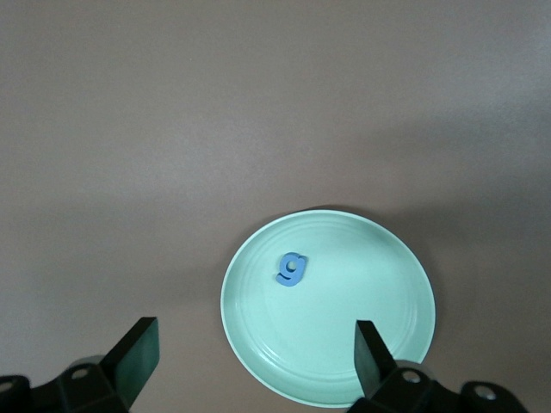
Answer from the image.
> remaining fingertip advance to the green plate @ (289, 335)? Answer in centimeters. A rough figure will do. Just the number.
18
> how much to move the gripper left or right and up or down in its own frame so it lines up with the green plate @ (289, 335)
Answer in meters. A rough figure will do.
0.02 right and 0.08 down
